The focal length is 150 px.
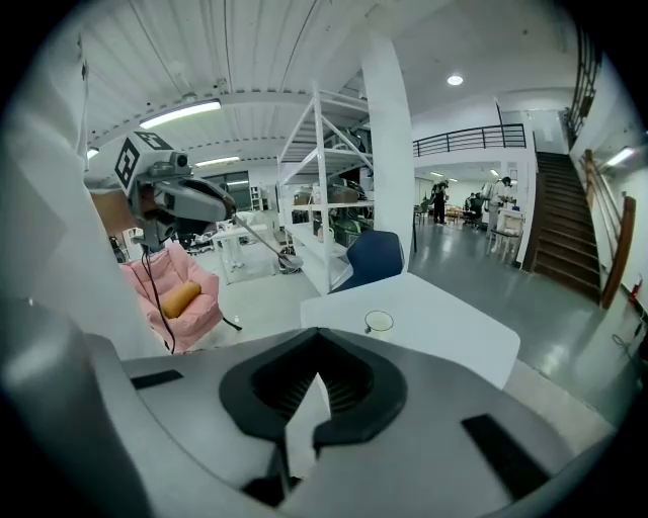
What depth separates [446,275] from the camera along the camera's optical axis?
1631 mm

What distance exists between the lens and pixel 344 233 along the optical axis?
1454mm

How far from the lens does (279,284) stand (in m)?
2.094

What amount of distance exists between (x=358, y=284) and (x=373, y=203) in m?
0.708

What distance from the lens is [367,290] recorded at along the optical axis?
27.55 inches

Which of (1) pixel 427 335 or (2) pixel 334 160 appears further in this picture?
(2) pixel 334 160

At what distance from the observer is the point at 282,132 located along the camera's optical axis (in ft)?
10.379

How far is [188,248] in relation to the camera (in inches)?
157.27

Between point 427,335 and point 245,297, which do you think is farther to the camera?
point 245,297

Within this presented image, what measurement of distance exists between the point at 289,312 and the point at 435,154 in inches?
277.85

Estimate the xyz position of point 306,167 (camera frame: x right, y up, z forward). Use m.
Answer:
(-0.175, 0.920, 1.445)

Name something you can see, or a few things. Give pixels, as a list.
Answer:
- spoon (290, 262)

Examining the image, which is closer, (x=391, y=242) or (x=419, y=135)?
(x=391, y=242)

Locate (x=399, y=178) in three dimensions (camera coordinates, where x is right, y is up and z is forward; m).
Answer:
(0.582, 0.597, 1.027)

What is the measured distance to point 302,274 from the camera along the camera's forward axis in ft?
7.601

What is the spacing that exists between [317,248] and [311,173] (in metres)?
1.020

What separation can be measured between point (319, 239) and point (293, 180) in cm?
120.4

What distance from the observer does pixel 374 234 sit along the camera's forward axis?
1.152 m
